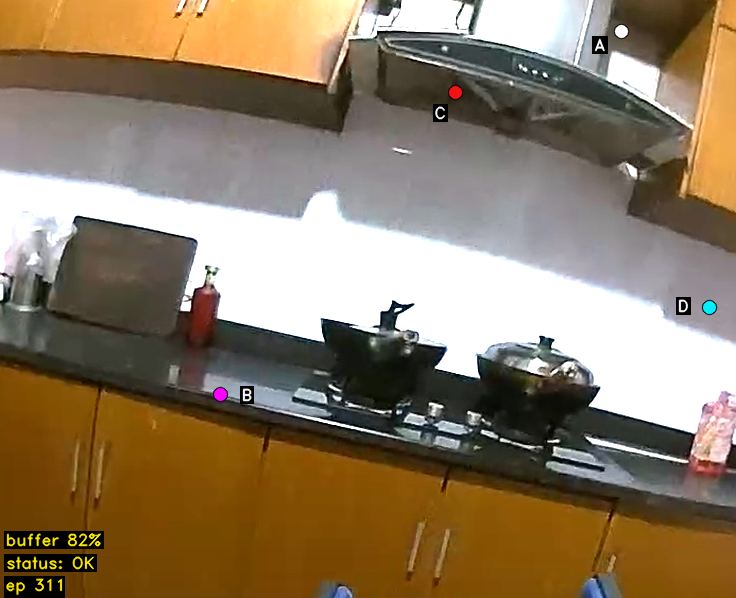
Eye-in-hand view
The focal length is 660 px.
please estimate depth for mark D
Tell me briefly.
Roughly 1.87 m from the viewpoint.
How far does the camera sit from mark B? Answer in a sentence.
The camera is 1.31 m from mark B.
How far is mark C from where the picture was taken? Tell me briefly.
1.67 m.
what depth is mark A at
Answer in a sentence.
The depth is 1.90 m.
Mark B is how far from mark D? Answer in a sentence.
It comes to 1.49 m.
